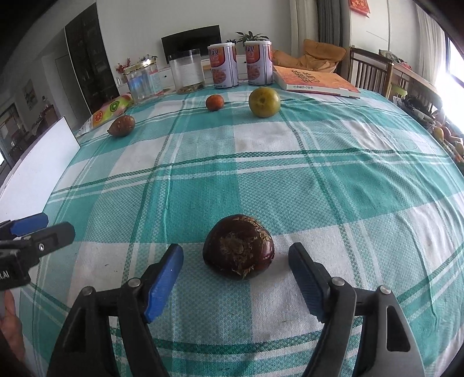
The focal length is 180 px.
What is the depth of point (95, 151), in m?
0.269
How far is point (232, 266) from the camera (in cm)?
9.8
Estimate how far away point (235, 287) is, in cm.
10.7
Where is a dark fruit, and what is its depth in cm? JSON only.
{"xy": [238, 246], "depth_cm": 10.0}
